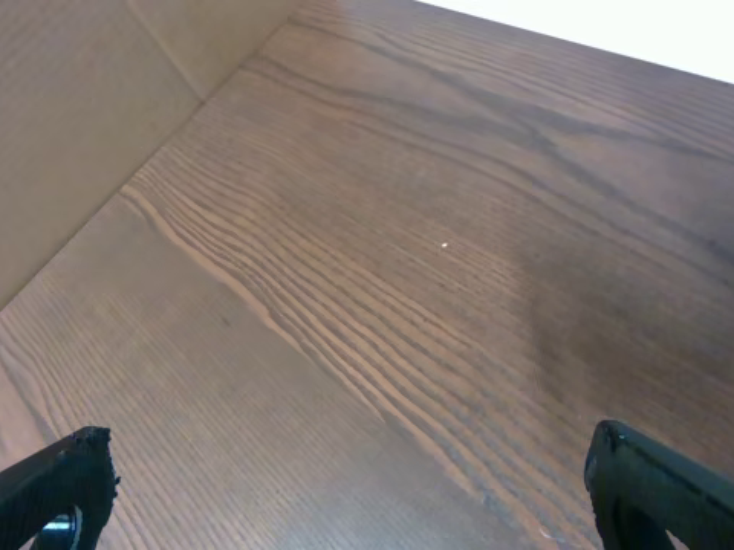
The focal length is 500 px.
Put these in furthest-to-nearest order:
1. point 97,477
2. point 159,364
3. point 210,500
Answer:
point 159,364
point 210,500
point 97,477

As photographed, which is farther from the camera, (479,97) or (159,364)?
(479,97)

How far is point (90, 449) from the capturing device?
8.6 cm

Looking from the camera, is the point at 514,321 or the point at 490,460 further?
the point at 514,321

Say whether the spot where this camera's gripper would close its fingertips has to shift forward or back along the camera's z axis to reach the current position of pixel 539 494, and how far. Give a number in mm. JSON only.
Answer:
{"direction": "forward", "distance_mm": 199}

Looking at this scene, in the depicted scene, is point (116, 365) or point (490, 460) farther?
point (116, 365)

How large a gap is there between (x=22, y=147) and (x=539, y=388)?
1.556 feet

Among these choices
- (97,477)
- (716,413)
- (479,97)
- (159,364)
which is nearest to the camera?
(97,477)

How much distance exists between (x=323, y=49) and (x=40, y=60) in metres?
0.269

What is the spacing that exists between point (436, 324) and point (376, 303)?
48mm

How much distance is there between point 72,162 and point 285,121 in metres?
0.212

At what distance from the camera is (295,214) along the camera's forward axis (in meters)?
0.434

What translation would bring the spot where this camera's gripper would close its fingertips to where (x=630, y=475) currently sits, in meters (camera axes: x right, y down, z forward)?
(0.051, 0.000, -0.010)

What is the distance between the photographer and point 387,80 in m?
0.483

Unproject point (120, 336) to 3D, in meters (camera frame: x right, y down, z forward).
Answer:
(-0.216, 0.054, 0.421)

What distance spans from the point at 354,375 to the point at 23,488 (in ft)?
0.954

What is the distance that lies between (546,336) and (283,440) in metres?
0.192

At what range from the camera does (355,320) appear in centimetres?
37.3

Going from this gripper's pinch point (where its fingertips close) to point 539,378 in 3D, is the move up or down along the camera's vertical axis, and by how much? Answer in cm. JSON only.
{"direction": "down", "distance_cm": 3.2}

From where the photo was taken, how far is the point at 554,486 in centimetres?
29.4

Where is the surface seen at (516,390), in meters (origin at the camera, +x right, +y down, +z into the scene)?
(0.095, 0.074, 0.323)

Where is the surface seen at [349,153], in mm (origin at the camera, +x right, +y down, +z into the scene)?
(-17, -110, 452)

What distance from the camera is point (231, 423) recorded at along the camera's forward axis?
35.9cm

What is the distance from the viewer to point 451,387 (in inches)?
13.15

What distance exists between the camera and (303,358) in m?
0.369

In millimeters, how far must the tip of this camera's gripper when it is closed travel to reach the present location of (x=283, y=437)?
268

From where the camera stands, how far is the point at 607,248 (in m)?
0.351
